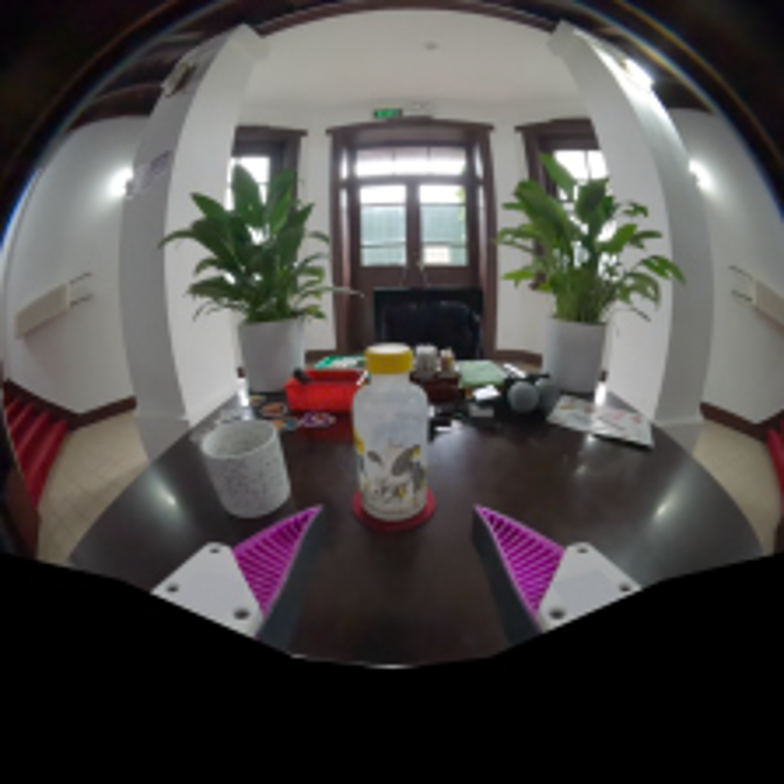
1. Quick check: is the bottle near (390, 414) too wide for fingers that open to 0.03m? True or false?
True
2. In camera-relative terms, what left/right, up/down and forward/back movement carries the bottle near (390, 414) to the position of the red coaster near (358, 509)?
Left: 0.033m, down: 0.104m, forward: 0.054m
